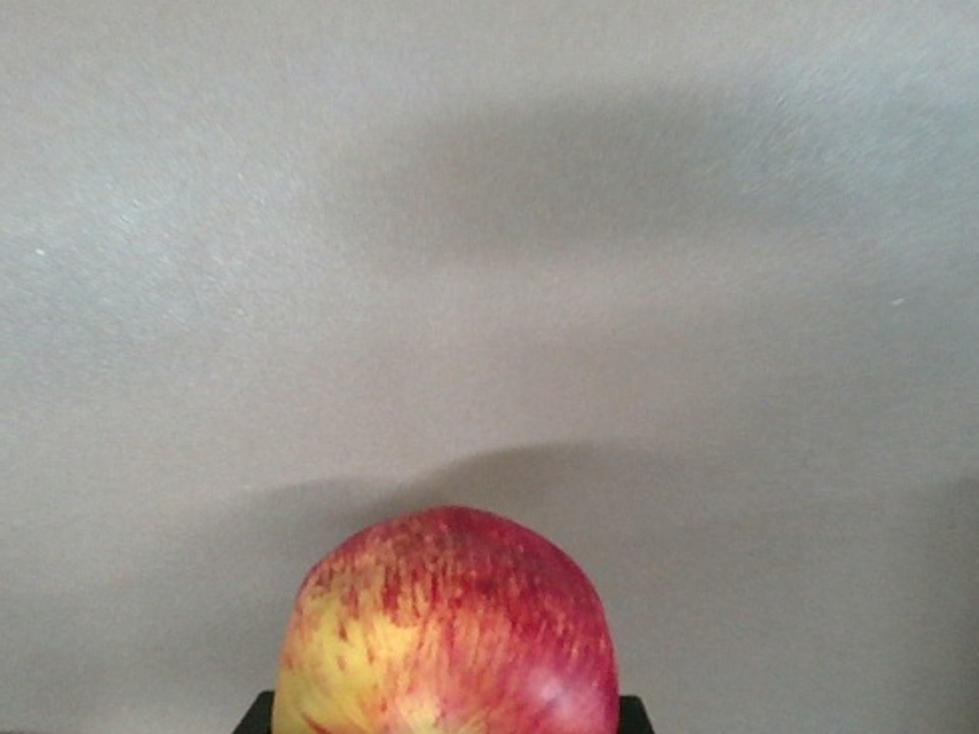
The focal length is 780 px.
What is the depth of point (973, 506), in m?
0.22
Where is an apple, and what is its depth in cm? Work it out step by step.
Pixel: (444, 702)
Edge pixels: (276, 697), (616, 723)
Size in the image = √((616 − 276)² + (723 − 697)²) = 341 px
Actual size ≈ 6.0 cm
Distance = focal length × actual size / size in the image = 780 × 6.0 / 341 = 13.7 cm
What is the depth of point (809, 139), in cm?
18.4
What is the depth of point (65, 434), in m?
0.20
